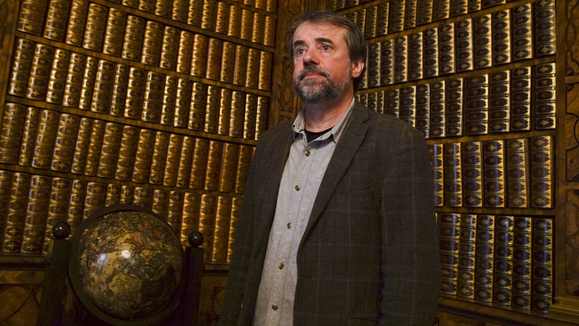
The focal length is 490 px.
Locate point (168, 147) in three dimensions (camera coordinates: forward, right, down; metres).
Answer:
(3.47, -0.87, -0.11)

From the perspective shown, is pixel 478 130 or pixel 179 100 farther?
pixel 179 100

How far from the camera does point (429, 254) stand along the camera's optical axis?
1.31m

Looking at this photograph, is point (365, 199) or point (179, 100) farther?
point (179, 100)

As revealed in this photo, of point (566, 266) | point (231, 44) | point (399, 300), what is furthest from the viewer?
point (231, 44)

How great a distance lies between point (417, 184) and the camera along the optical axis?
1.35 meters

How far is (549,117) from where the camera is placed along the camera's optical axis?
2.71 metres

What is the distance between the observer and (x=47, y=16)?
3.13 metres

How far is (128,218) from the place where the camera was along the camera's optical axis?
246cm

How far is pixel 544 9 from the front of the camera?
2796 millimetres

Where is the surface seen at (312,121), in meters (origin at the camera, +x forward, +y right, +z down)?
(1.65, 0.08, -0.14)

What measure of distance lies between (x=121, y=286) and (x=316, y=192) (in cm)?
126

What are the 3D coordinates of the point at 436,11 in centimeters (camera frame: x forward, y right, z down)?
(331, 98, -102)

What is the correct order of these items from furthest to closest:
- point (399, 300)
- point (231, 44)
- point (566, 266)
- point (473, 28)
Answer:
point (231, 44) > point (473, 28) > point (566, 266) > point (399, 300)

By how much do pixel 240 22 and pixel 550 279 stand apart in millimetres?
2771

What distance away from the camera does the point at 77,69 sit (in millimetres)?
3191

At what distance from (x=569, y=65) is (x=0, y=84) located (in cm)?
331

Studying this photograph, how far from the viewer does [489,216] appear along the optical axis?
2.83 metres

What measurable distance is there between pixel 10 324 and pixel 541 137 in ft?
10.6

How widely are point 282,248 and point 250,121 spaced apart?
2.43 m

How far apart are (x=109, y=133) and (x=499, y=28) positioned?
258 cm

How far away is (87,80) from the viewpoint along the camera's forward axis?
3.23 metres
